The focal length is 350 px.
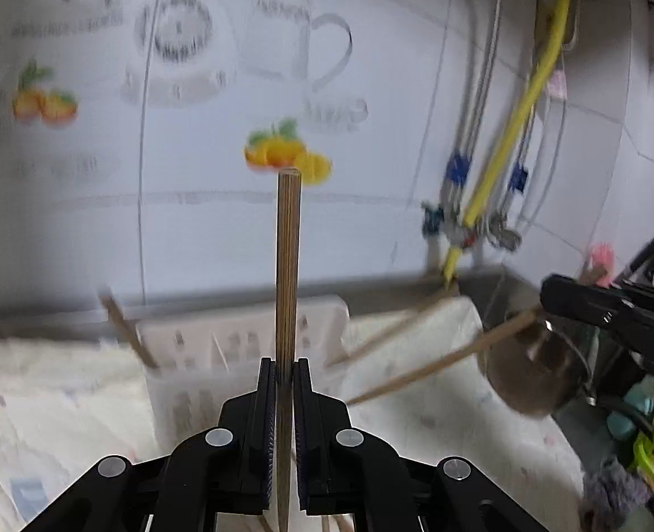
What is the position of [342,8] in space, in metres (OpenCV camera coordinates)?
(0.025, -0.265, 0.286)

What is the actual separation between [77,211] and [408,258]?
17.04 inches

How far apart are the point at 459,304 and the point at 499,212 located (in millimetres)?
175

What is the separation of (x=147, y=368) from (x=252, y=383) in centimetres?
8.4

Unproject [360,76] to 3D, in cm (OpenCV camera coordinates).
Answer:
(4.1, -20.4, 33.5)

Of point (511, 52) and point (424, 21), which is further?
point (511, 52)

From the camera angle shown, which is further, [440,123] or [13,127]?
[440,123]

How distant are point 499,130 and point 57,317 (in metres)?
0.643

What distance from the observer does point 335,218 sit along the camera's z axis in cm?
41.2

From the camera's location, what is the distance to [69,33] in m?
0.179

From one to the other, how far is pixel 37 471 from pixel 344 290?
415 millimetres

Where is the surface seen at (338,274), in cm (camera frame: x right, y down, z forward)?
(1.6, 1.1, 45.7)

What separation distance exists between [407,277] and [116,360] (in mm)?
407

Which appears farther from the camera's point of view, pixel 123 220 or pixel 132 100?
pixel 123 220

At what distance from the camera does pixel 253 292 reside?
15.73 inches

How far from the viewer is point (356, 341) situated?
47.4 centimetres

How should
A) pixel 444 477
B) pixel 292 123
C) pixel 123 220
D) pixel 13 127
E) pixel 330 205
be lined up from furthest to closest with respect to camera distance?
pixel 330 205 → pixel 292 123 → pixel 123 220 → pixel 13 127 → pixel 444 477

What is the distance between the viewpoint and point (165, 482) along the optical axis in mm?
57

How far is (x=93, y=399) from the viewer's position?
293 millimetres

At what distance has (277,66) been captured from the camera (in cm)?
29.0

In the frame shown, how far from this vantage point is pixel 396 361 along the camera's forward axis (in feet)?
1.641

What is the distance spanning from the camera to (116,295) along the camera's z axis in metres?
0.317

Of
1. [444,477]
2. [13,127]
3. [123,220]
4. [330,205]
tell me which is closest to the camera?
[444,477]
